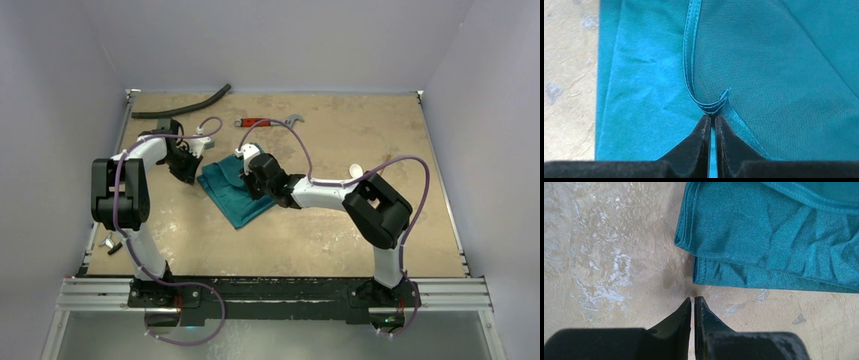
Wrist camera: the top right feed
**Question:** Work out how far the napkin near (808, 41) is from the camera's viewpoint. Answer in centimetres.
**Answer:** 16.9

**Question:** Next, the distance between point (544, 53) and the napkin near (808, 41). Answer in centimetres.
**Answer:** 21.8

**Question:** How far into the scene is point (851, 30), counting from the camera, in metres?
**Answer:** 0.166

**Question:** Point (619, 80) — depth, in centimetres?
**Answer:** 19.4

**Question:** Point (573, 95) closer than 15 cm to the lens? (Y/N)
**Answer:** N

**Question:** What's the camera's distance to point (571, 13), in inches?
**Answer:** 8.3

